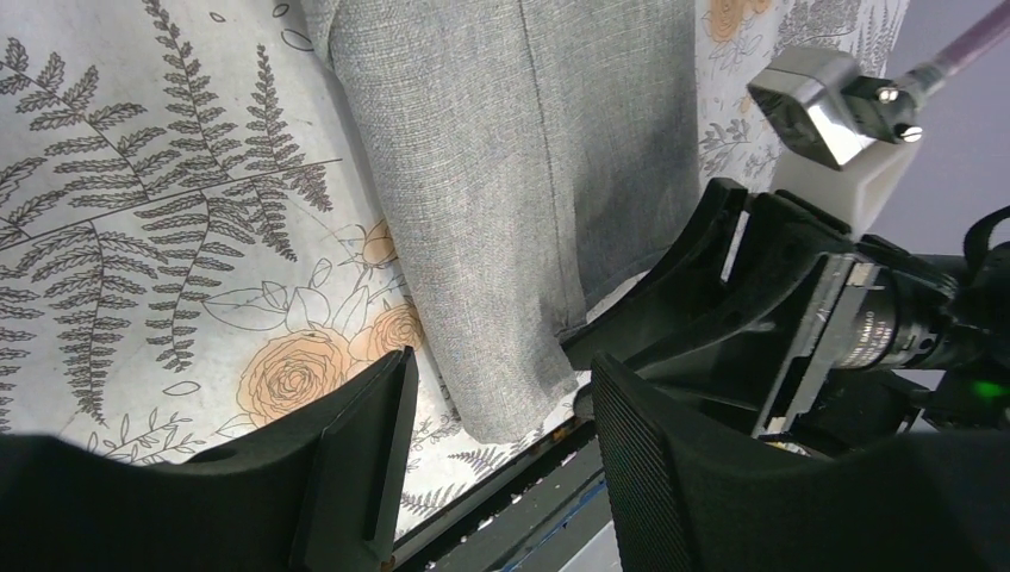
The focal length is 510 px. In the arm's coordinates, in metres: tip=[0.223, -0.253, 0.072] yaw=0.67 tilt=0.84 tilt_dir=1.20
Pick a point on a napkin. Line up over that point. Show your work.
Napkin: at (512, 179)
Spot straight below the gripper: (384, 284)
Offset right in the picture ≈ 0.051 m
Offset up in the picture ≈ 0.032 m
Picture right, in the arm's axes = (cos(yaw), sin(yaw)) = (cos(0.67), sin(0.67)) = (0.784, 0.621)
Picture up, in the arm's axes = (-sin(yaw), cos(yaw)) = (-0.621, 0.784)
Move = offset right × picture right + offset up × picture up = 0.051 × (0.784, 0.621) + 0.032 × (-0.621, 0.784) = (0.020, 0.057) m
Goal = tip + move = (0.223, -0.253) + (0.020, 0.057) = (0.243, -0.196) m
Distance to move = √(0.020² + 0.057²) = 0.060 m
Lined up before moving (within 0.02 m)? 0.060 ≥ 0.02, so no
